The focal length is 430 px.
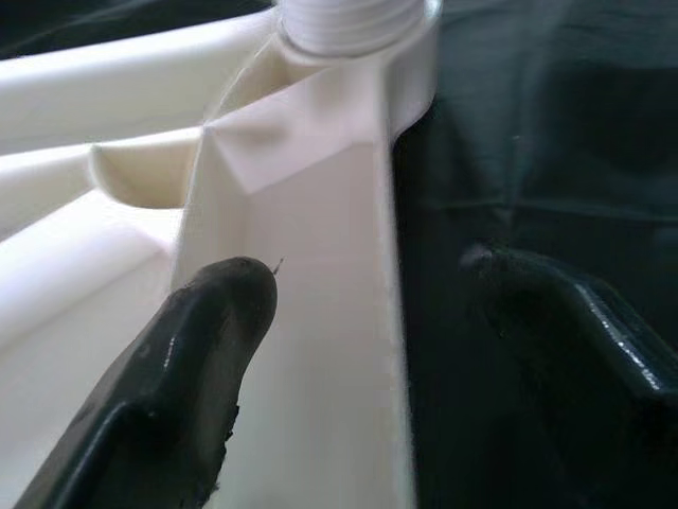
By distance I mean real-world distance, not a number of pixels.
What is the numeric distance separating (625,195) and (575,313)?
0.323 feet

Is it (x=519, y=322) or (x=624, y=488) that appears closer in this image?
(x=624, y=488)

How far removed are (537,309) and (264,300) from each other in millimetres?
55

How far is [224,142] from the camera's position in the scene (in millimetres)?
164

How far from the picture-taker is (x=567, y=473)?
0.071 meters

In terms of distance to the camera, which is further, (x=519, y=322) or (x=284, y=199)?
(x=284, y=199)

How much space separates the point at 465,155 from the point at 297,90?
0.069 m

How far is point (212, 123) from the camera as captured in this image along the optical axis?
0.160 metres

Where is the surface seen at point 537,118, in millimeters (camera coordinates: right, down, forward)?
(76, -53, 170)

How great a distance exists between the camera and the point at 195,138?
159 millimetres

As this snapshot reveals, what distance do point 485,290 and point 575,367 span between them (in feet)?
0.100

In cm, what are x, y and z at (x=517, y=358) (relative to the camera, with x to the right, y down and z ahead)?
(3.5, 2.2, 8.7)

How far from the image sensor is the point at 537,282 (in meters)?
0.077

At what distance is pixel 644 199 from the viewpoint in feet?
0.461

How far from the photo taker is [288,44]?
0.161 m

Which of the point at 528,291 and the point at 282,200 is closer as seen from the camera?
the point at 528,291

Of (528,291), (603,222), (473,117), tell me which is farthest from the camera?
(473,117)

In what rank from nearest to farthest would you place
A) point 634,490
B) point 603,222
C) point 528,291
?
point 634,490
point 528,291
point 603,222

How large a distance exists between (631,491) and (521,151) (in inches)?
4.98

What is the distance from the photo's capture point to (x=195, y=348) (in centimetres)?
6.4

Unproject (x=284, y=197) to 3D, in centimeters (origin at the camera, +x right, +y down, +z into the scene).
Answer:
(-2.5, -2.2, 17.4)

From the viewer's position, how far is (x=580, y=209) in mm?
142
